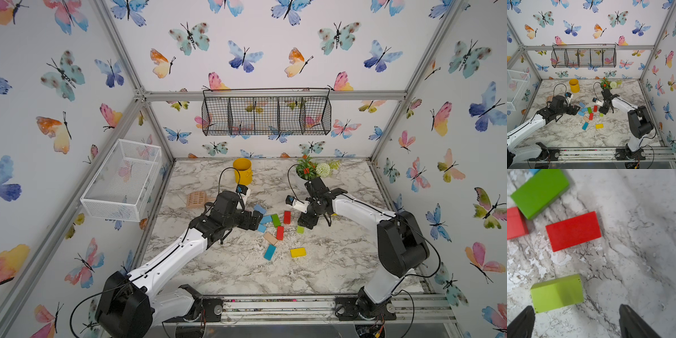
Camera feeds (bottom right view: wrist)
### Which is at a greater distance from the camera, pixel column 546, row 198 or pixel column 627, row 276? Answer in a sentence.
Pixel column 627, row 276 lies farther out.

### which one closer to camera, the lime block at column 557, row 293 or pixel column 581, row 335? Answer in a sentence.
The lime block at column 557, row 293 is closest.

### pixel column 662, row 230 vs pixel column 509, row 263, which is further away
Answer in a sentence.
Pixel column 662, row 230 is deeper.

